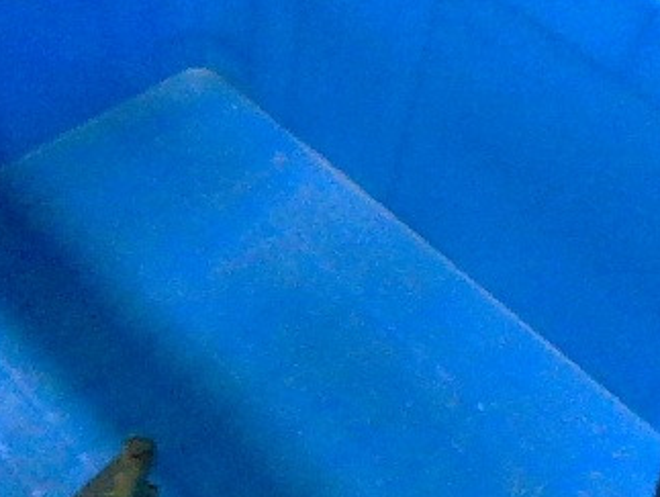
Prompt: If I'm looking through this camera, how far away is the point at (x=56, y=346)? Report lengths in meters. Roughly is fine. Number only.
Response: 0.32

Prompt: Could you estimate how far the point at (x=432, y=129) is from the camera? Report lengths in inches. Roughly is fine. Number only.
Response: 13

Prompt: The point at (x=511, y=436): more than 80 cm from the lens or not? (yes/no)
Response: No

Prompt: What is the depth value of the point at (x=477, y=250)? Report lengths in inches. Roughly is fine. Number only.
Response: 13

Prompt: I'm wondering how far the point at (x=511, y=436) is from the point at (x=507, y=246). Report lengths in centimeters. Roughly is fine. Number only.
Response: 7

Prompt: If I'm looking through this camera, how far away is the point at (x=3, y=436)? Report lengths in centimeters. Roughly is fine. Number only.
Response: 30

